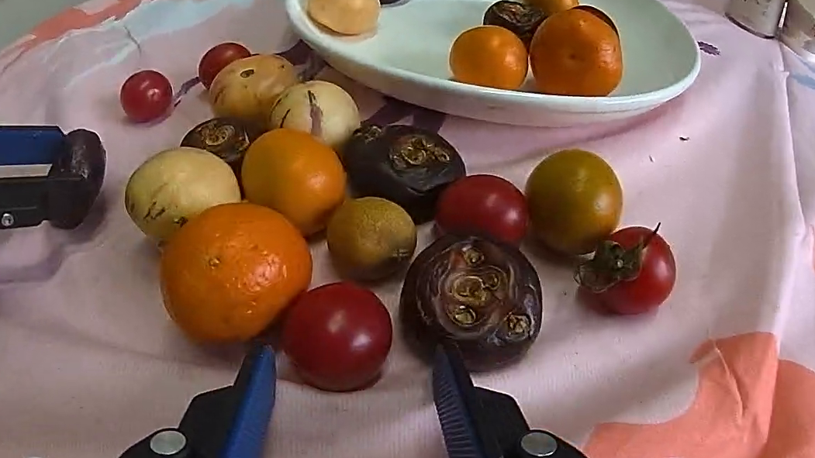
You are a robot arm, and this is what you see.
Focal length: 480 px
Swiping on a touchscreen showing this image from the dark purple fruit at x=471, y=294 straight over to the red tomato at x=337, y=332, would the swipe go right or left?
Left.

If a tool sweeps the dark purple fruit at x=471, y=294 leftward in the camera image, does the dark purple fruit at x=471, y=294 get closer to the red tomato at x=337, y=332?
Yes.

